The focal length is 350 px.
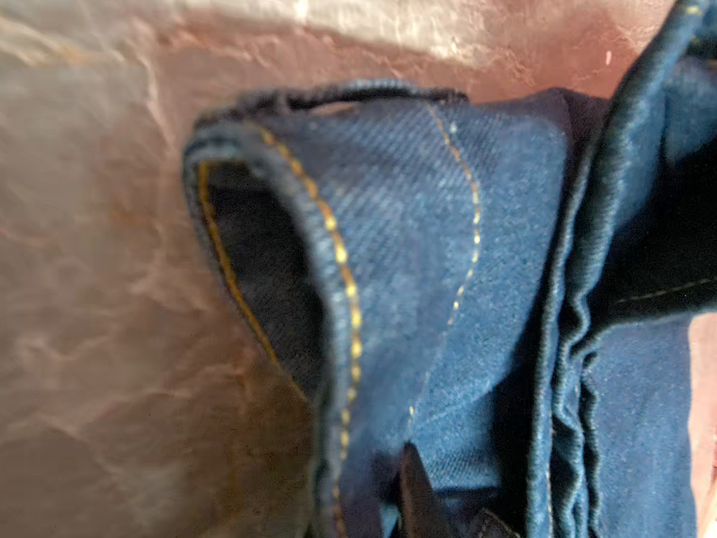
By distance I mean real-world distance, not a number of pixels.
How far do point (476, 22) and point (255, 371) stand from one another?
0.390ft

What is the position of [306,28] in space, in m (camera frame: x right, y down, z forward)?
(-0.012, -0.052, 0.082)

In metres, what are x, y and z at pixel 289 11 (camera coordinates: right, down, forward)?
(-0.015, -0.053, 0.079)

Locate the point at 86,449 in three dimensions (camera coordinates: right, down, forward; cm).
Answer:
(-4.8, 3.0, 6.6)

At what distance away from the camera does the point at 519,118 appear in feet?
0.283

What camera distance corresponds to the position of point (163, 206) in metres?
0.069

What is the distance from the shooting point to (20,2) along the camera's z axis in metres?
0.056

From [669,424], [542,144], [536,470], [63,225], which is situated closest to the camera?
[63,225]

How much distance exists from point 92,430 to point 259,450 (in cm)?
3.3

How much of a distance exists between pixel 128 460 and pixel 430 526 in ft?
0.191

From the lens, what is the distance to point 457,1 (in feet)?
0.354

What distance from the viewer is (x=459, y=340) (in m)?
0.092

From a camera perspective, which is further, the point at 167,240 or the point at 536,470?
the point at 536,470

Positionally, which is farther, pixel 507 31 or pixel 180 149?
pixel 507 31

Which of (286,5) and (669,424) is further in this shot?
(669,424)

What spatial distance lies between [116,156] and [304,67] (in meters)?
0.043

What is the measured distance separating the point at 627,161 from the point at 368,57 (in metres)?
0.075

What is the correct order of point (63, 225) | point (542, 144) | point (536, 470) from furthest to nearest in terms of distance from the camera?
1. point (536, 470)
2. point (542, 144)
3. point (63, 225)

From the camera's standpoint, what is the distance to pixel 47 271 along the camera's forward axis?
0.061 metres

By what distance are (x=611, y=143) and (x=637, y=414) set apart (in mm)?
125

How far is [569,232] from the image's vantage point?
0.100 metres

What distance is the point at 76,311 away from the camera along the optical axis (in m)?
0.064

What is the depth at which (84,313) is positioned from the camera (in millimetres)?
64
